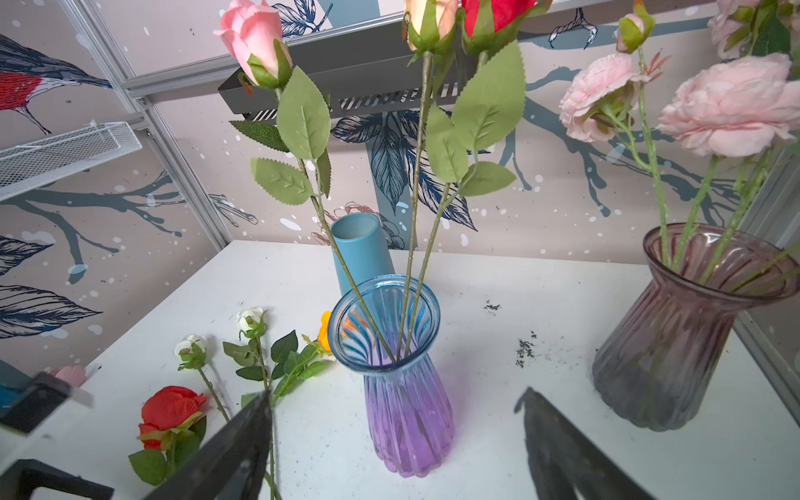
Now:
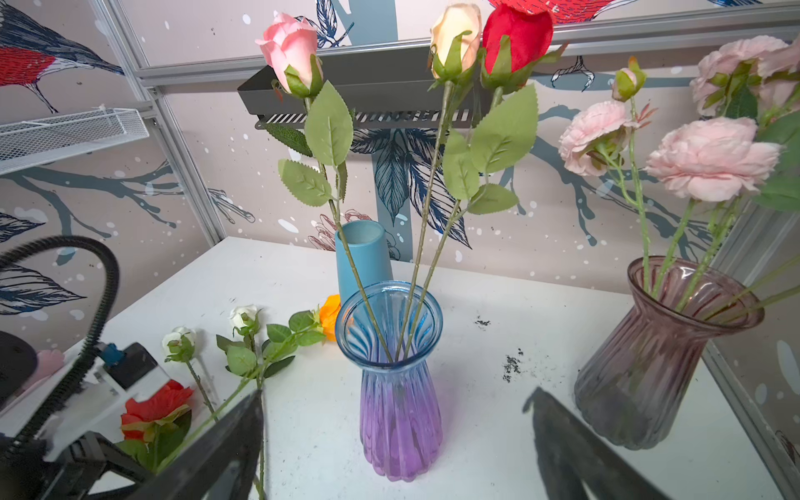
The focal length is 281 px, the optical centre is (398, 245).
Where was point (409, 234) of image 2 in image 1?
[411, 222]
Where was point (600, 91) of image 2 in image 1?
[604, 45]
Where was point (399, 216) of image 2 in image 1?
[399, 204]
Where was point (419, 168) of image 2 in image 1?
[415, 151]
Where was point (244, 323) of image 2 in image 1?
[249, 326]
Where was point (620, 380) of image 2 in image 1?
[642, 359]
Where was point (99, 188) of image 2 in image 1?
[102, 205]
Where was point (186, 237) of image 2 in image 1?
[193, 245]
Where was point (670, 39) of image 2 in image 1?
out of view
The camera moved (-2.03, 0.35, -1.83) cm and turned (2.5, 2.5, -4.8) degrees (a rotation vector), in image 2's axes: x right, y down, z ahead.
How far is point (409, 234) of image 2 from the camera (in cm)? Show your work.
In image 1: (411, 222)
Lens distortion: small
Without the rotation = (411, 222) rotated by (-2.5, -2.5, 4.8) degrees = (400, 235)
Disparity in x = 400 − 409 = -9 px, too small to triangulate
Estimated depth ≈ 68.3 cm
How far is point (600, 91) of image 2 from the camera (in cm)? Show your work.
In image 1: (604, 45)
Lens distortion: small, but non-square pixels can throw off triangulation
Estimated depth ≈ 43.5 cm
